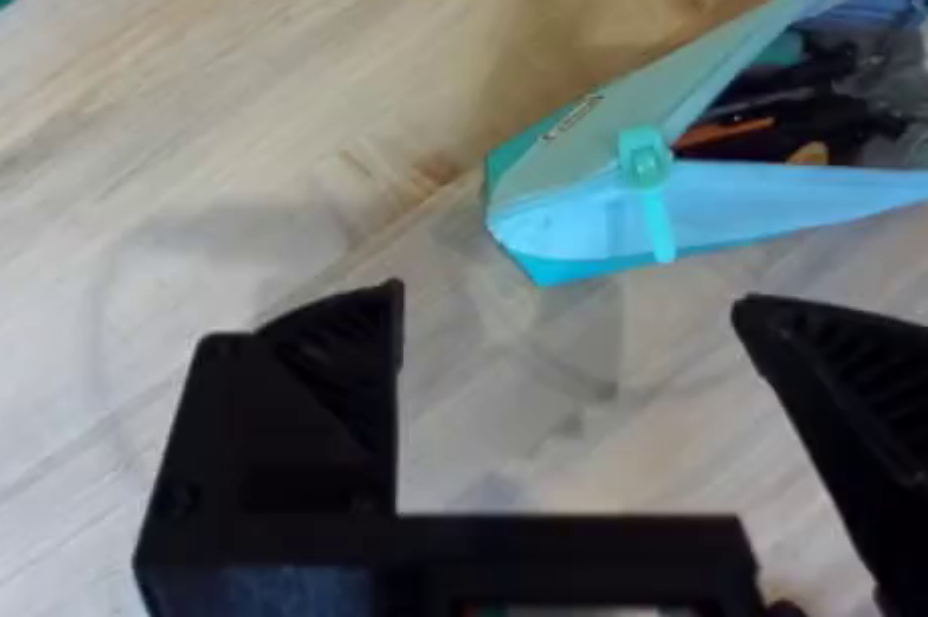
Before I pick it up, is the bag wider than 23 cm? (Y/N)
N
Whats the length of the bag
Approx. 23.3 cm
